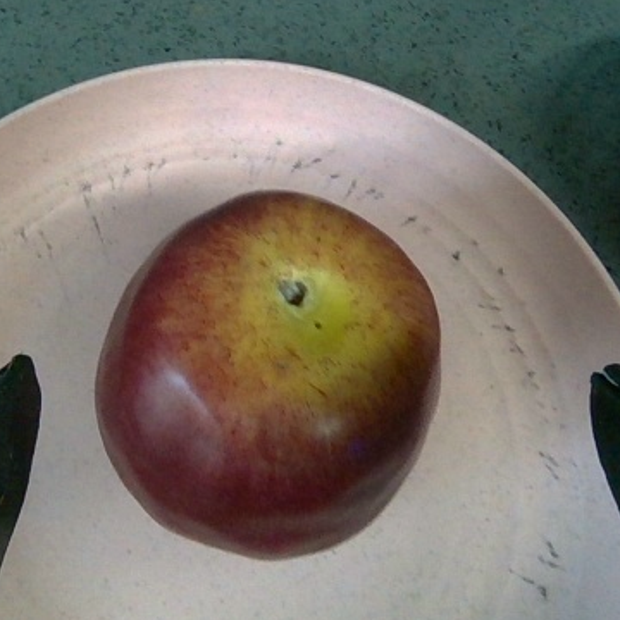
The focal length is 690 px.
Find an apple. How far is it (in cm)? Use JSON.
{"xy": [269, 376], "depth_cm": 12.4}
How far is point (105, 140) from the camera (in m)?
0.216
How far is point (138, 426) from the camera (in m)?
0.132
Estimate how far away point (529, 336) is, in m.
0.202
